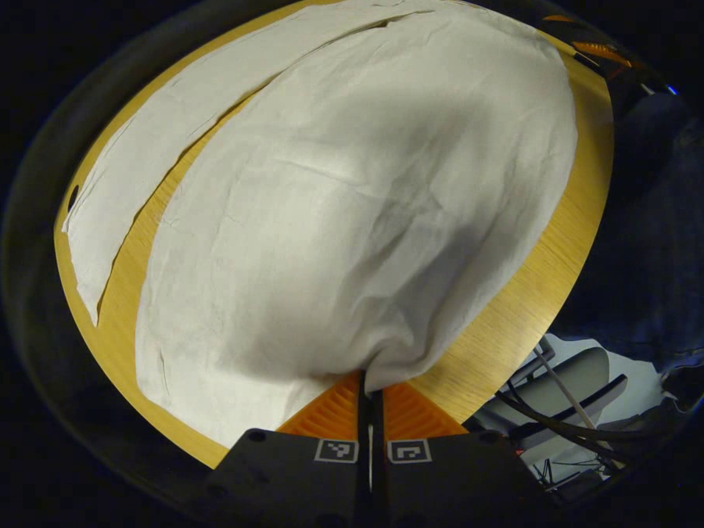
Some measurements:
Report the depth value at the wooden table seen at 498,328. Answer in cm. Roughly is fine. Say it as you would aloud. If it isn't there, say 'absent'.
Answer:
fourteen centimetres
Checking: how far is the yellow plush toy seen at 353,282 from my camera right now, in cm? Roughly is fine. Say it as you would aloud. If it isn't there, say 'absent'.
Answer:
absent
